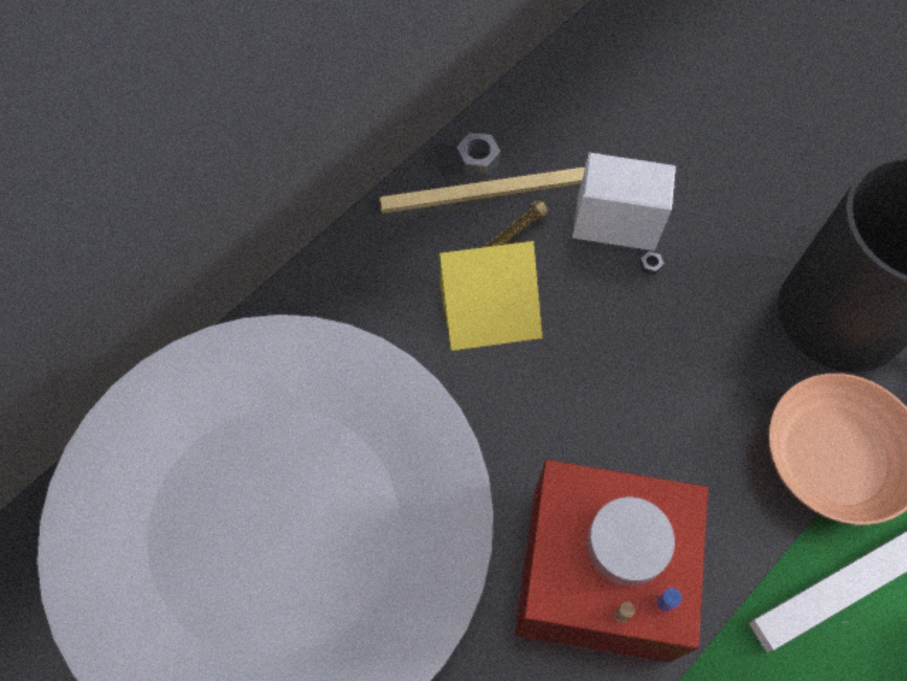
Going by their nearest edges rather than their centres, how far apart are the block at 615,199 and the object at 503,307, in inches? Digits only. 1.5
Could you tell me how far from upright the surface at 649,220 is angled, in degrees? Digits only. 0
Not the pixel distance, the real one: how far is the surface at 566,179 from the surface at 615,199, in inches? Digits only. 2.7
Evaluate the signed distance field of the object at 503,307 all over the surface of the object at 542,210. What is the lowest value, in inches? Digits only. 0.5
